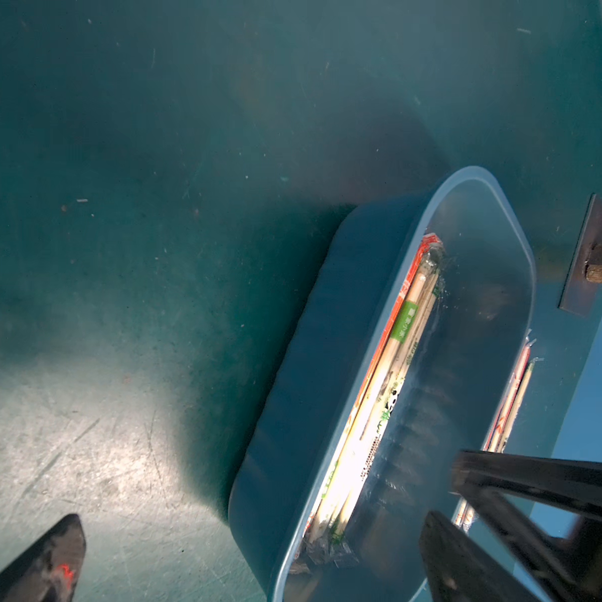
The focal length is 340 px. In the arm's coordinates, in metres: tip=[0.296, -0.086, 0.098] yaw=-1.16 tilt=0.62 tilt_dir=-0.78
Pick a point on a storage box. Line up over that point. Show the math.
Storage box: pixel (299, 397)
Going straight down, the gripper lands at: (158, 386)
Gap right in the image ≈ 0.060 m
Gap up in the image ≈ -0.008 m
Image right, in the arm's axes = (cos(yaw), sin(yaw)) = (cos(-1.16), sin(-1.16)) = (0.399, -0.917)
Image up, in the arm's axes = (-sin(yaw), cos(yaw)) = (0.917, 0.399)
Move = gap right × image right + gap up × image up = 0.060 × (0.399, -0.917) + (-0.008) × (0.917, 0.399) = (0.017, -0.058) m
New position = tip + move = (0.296, -0.086) + (0.017, -0.058) = (0.313, -0.144) m
Distance to move = √(0.017² + (-0.058)²) = 0.060 m
Lined up before the move (within 0.02 m)? 0.060 ≥ 0.02, so no
